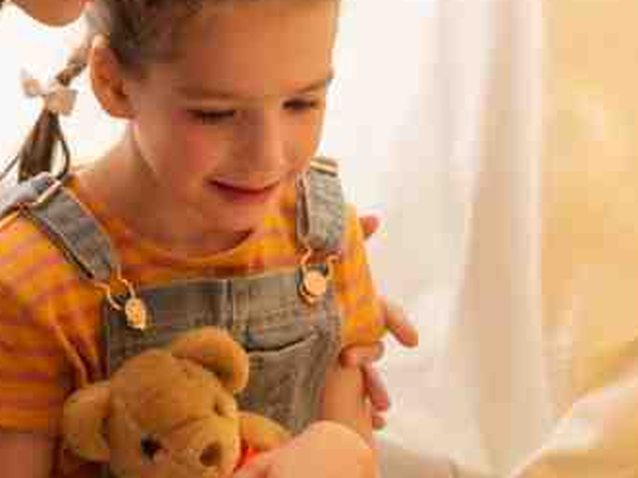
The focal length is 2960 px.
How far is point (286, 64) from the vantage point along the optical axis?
69.8 inches

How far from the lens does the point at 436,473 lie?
2.35 meters

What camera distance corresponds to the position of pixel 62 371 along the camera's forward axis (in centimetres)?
181

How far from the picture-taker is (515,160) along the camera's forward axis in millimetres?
2426

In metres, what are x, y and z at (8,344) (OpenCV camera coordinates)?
(-0.19, 0.06, 1.79)

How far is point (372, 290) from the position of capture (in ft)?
6.63

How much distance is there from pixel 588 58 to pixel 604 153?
8cm

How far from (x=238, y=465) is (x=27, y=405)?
5.3 inches

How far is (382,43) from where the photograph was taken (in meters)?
2.57

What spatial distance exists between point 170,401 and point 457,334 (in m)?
0.77

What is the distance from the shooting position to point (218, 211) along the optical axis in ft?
6.00

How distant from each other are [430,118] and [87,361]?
77 centimetres

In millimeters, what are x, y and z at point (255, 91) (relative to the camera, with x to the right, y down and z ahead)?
(-38, -88, 1773)

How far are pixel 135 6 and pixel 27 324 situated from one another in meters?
0.20

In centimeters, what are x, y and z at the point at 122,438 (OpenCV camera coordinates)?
(-12, 12, 174)

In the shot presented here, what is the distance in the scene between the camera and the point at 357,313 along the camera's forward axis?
6.51 feet

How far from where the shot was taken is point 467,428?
245 cm

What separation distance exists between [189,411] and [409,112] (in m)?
0.87
